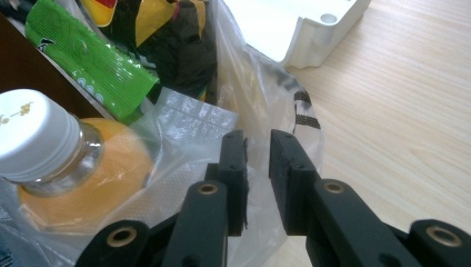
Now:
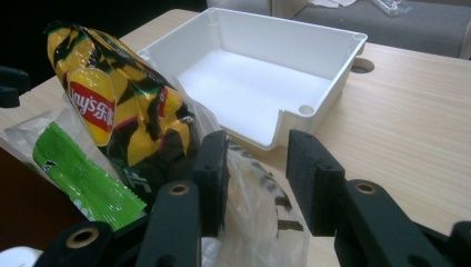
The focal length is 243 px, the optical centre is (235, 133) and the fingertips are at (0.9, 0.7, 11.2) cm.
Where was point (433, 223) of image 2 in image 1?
[438, 147]
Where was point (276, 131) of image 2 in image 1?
[291, 44]
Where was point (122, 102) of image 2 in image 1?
out of view
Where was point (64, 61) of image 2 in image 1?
out of view
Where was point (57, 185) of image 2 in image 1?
[56, 63]
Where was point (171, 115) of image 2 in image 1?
out of view
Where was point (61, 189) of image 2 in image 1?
[62, 67]
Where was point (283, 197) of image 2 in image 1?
[304, 92]
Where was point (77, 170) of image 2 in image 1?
[78, 45]
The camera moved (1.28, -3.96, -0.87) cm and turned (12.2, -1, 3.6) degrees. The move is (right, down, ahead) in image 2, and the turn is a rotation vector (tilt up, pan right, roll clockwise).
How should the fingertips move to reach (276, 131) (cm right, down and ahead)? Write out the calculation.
Same point in image 1: (291, 44)
Lens distortion: small
Without the rotation = (291, 44) rotated by (-12.2, 1, -3.6) degrees = (289, 96)
Shift in y = 96 − 131 = -35 px
Pixels from centre = 96 − 133 = -37 px
Depth = (focal length × move down − pixels from centre × move ahead) / shift = (243 × (-3.96) − (-37) × (-0.87)) / (-35) = (-962.28 − 32.19) / (-35) = -994.47 / (-35) = 28.4 cm
Right of the camera = (x − centre x) × depth / focal length = (276 − 235) × 28.4 / 243 = 4.8 cm
Down from the camera = (y − centre y) × depth / focal length = (131 − 133) × 28.4 / 243 = -0.2 cm
From the fingertips = (right, down, depth) − fingertips = (4.8, -0.2, 28.4) − (0.9, 0.7, 11.2) = (3.9, -0.9, 17.2) cm
Would the fingertips close on that exact spot? no
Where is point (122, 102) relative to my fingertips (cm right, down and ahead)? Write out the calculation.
Same point in image 1: out of view, so can't triangulate
Depth by eye ≈ 16.0 cm
Right of the camera = (x − centre x) × depth / focal length = (122 − 235) × 16.0 / 243 = -7.4 cm
Down from the camera = (y − centre y) × depth / focal length = (102 − 133) × 16.0 / 243 = -2.0 cm
From the fingertips = (right, down, depth) − fingertips = (-7.4, -2.0, 16.0) − (0.9, 0.7, 11.2) = (-8.3, -2.7, 4.8) cm
Would the fingertips close on that exact spot? no
